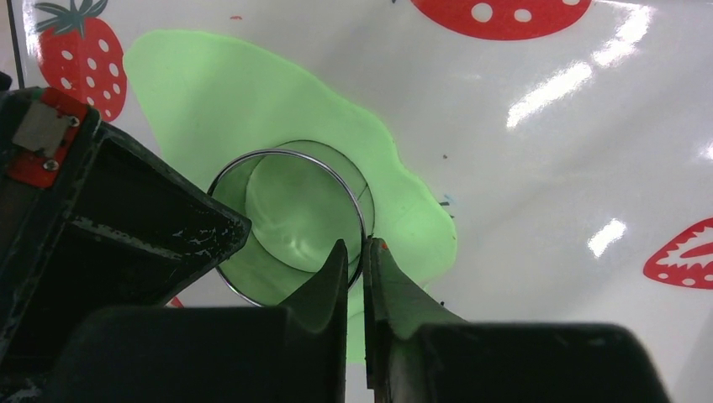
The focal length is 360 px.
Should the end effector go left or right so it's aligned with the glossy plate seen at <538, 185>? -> right
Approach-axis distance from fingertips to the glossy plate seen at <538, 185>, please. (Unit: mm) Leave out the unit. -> 20
